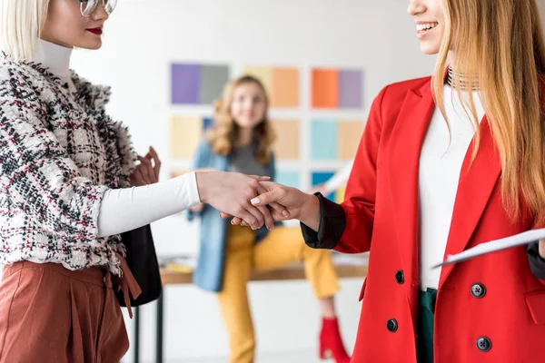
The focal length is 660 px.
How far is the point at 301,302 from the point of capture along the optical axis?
4.92m

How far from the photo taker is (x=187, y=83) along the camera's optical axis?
4.73 m

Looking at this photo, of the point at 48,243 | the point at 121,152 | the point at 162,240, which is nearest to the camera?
the point at 48,243

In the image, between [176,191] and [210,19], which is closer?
[176,191]

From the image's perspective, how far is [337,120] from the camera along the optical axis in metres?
5.09

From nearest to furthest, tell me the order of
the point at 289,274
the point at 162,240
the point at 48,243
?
the point at 48,243, the point at 289,274, the point at 162,240

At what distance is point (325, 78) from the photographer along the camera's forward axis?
16.6 feet

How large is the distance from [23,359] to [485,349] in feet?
3.18

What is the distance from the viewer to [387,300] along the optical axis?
1.51m

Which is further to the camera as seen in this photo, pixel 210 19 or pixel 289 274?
pixel 210 19

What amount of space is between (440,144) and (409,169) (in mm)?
102

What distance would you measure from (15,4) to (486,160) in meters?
1.11

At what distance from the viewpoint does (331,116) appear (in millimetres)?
5082

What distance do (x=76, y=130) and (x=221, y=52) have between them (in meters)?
3.40

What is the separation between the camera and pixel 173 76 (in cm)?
472

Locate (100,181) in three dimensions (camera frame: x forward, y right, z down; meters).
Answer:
(1.55, -0.41, 0.00)

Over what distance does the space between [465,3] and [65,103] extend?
37.0 inches

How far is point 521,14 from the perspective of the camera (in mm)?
1495

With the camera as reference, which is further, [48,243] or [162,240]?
[162,240]

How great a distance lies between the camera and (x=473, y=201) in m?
1.40

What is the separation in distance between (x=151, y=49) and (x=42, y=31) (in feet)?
10.4

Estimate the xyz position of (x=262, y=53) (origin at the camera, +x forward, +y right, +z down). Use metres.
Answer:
(4.90, -0.07, -0.95)

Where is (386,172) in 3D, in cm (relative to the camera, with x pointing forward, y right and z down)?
(154, 27, -2)
